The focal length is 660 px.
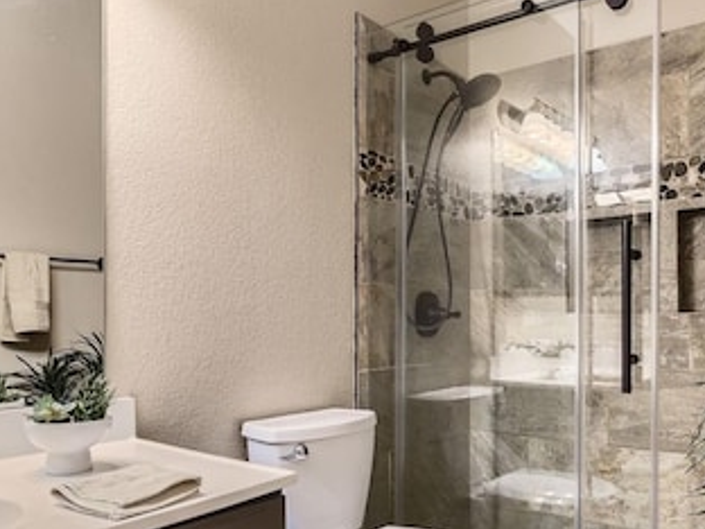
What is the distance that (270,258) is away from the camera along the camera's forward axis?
6.54 ft

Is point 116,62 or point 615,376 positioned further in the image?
point 615,376

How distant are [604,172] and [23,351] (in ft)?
6.17

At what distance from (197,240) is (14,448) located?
0.68 metres

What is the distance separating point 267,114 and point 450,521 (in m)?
1.66

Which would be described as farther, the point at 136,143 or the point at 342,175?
the point at 342,175

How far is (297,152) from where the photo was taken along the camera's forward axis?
2112mm

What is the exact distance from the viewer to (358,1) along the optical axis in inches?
94.2

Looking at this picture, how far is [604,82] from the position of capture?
7.55ft

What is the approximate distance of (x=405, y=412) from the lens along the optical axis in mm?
2487

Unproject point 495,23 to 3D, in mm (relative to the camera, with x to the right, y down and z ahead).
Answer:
(521, -868, 2411)

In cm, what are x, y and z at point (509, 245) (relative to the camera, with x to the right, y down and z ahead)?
(59, -7, 246)

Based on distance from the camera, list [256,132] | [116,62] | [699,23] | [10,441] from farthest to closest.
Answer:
[699,23], [256,132], [116,62], [10,441]

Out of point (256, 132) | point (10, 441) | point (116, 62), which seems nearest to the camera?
point (10, 441)

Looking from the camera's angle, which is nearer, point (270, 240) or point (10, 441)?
point (10, 441)

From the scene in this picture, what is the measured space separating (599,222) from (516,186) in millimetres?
331

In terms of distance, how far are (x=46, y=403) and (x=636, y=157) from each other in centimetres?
194

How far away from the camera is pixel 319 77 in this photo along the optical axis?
2.21 m

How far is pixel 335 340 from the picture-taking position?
7.30 ft

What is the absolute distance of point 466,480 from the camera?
2534mm

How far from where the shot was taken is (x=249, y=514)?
3.86 ft

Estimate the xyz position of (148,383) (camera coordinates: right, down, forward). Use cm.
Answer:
(-51, 30, 164)

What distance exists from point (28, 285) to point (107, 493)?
0.59 m
